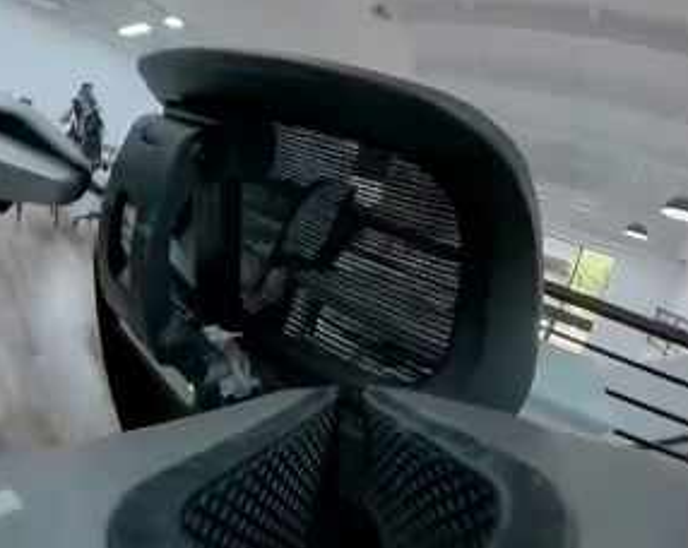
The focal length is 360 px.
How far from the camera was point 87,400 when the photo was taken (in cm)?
136.1

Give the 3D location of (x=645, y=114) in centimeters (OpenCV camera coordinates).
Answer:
(398.5, -194.1, 362.9)

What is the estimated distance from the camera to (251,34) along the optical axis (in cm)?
345.3

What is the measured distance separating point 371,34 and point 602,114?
3391mm

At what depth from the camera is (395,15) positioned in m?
3.721

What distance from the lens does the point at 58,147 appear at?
0.685 feet

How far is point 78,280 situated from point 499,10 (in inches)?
184.14

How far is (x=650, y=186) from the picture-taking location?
15.295 ft

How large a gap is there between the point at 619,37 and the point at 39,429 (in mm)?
5387

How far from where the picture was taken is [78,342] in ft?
5.403

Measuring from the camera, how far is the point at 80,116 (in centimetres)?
327.3

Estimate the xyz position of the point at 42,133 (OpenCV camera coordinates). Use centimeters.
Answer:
(-22.4, -9.6, 20.7)

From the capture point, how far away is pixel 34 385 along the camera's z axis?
129.2cm
